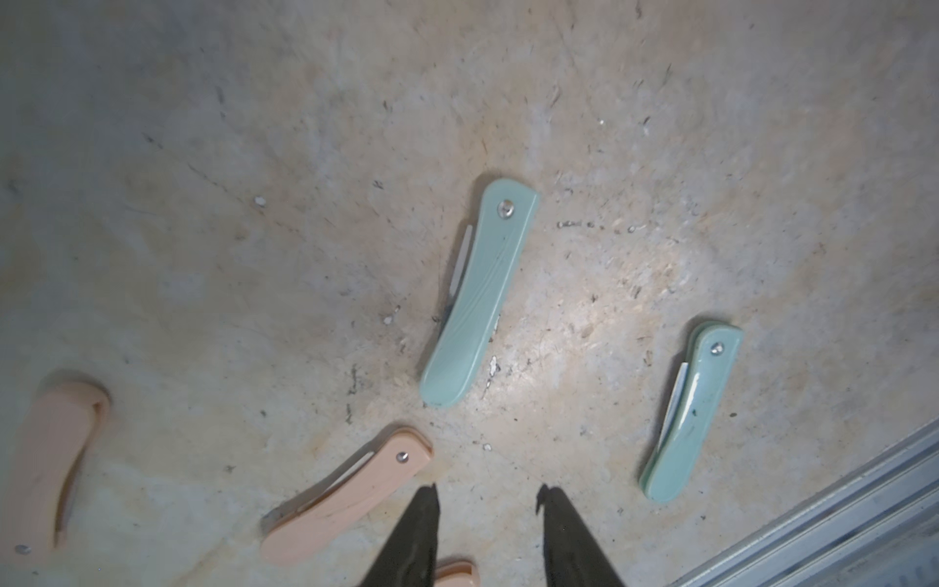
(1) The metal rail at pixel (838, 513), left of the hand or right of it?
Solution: Right.
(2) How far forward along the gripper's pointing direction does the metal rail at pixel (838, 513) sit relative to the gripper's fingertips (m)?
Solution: 0.067 m from the fingertips.
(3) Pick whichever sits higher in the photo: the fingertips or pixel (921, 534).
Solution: The fingertips are higher in the photo.
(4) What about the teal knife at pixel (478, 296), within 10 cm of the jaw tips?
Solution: yes
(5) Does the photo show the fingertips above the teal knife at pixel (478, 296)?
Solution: No.
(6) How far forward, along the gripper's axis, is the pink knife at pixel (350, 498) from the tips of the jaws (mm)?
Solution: Approx. 41 mm.
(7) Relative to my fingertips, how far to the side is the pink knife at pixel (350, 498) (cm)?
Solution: Close to 6.3 cm to the left.
